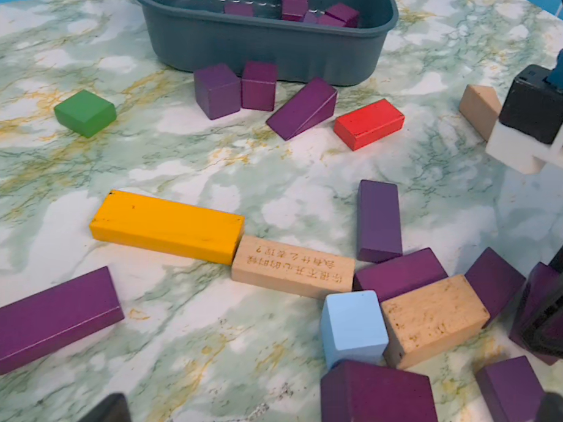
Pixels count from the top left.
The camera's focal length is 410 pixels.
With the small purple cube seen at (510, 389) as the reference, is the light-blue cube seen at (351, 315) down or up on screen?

up

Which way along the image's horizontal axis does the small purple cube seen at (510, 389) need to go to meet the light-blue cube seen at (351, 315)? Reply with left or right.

left

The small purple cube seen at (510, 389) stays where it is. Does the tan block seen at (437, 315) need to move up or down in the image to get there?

down

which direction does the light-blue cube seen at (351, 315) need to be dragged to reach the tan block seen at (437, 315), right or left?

right

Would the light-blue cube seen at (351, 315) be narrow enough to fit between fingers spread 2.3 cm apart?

no

